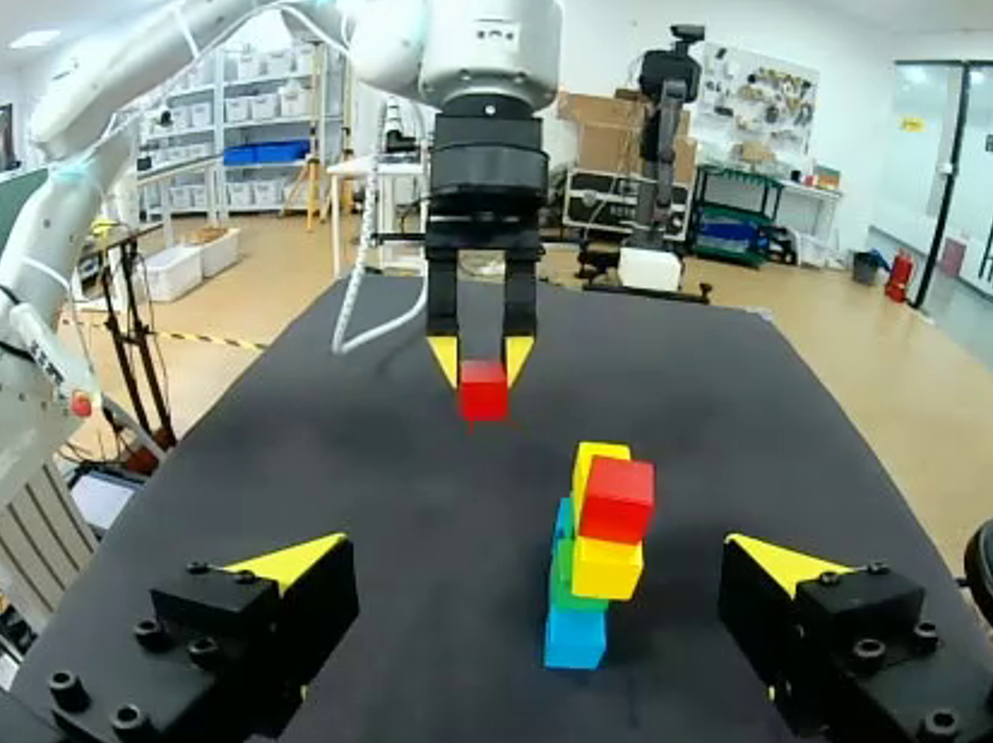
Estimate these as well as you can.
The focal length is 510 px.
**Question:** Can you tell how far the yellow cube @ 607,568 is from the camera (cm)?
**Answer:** around 22.6 cm

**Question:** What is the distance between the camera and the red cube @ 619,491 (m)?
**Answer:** around 0.222 m

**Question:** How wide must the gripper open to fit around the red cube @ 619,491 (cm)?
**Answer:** around 3.0 cm

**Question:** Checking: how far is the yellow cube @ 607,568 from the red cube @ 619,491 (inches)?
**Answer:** around 1.6 in

